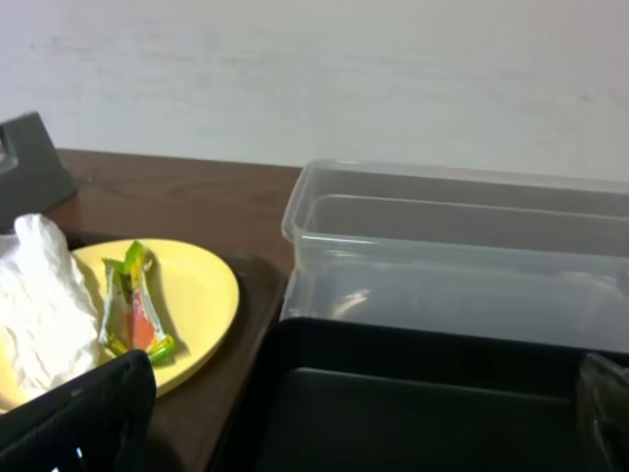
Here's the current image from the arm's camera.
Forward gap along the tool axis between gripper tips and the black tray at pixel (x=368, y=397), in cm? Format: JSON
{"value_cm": 14.5}
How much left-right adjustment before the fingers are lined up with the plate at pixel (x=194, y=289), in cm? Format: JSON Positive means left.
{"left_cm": 14.1}
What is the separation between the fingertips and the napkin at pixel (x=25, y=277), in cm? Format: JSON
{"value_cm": 34.6}
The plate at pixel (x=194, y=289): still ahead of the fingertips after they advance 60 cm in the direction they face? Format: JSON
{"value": false}
